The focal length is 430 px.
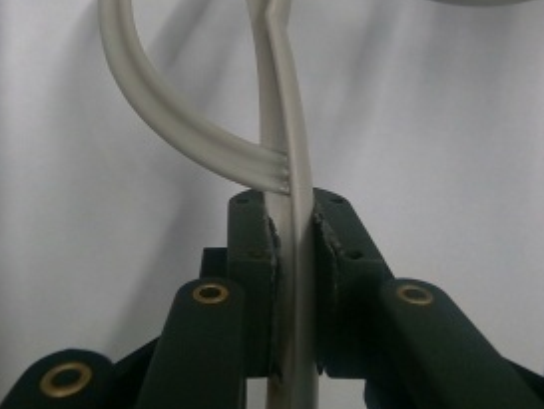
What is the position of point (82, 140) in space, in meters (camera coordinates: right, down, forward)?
(-0.063, -0.021, 0.140)

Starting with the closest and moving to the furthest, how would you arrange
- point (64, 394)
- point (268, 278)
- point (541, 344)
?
point (64, 394)
point (268, 278)
point (541, 344)

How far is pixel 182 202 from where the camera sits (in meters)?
0.129

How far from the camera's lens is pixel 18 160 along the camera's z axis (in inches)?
5.26

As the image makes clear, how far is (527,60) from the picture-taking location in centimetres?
19.0

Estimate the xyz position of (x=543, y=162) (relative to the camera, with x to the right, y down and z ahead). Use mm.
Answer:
(104, -16, 171)

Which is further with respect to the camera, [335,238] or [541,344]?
[541,344]

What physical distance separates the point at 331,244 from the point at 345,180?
0.075 meters

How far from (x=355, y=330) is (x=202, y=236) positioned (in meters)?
0.064

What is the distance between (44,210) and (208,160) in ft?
0.221

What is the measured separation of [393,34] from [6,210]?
0.160 m

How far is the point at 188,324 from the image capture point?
0.062m

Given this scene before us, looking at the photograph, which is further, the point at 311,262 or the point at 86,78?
the point at 86,78

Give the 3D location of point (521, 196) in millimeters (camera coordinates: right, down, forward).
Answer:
(91, -3, 163)

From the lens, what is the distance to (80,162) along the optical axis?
0.137m

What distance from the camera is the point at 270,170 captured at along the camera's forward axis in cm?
9.4

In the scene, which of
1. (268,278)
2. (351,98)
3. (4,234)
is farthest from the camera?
(351,98)

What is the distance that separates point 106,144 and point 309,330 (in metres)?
0.096

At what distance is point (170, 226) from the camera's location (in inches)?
5.17

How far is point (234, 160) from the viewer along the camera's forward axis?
0.307ft

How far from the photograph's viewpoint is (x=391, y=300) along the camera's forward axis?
6.8 cm

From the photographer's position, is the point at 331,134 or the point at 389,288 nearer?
the point at 389,288

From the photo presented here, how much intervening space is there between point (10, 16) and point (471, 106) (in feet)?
0.590
